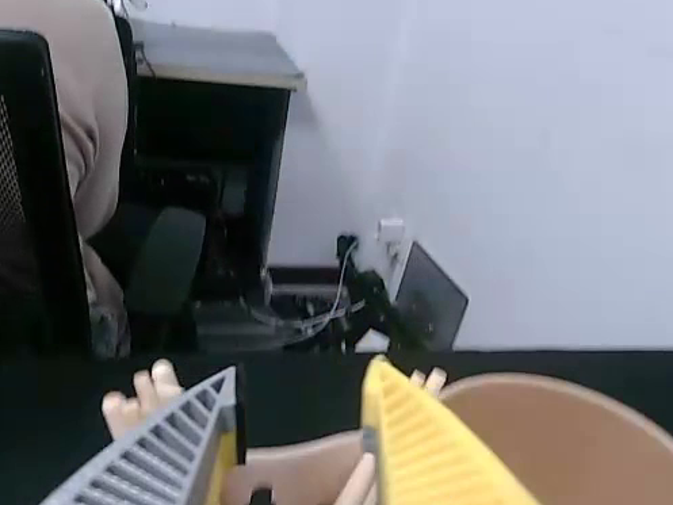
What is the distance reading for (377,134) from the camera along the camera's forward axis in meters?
1.560

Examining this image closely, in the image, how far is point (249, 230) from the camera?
1.608m

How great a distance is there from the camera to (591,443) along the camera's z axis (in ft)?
0.659

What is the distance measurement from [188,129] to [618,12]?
3.025 ft

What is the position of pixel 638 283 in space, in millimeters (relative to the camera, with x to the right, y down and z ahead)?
(371, 39, 799)

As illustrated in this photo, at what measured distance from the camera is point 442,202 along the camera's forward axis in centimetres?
125.3

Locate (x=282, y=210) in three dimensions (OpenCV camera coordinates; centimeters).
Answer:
(-14.5, -11.3, 164.4)

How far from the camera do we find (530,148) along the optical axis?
99.7 cm

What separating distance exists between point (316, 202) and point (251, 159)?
0.756 ft

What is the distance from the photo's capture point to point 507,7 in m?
1.055

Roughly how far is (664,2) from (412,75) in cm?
64.8

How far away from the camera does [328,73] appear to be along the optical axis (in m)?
1.503

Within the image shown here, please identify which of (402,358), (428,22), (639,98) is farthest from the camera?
(428,22)

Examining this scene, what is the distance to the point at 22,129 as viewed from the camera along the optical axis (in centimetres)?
41.3

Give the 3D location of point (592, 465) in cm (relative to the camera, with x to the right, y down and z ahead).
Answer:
(8.1, 6.8, 20.2)

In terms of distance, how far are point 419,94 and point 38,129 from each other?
102.9 centimetres

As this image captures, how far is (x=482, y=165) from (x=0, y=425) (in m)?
0.926

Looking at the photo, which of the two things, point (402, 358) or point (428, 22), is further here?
point (428, 22)

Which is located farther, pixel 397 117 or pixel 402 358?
pixel 397 117

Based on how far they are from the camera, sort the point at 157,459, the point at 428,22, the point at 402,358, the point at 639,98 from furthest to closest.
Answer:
the point at 428,22, the point at 639,98, the point at 402,358, the point at 157,459

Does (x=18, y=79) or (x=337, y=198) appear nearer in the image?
(x=18, y=79)

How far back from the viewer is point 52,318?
0.511m

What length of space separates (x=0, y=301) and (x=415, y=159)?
3.300 ft
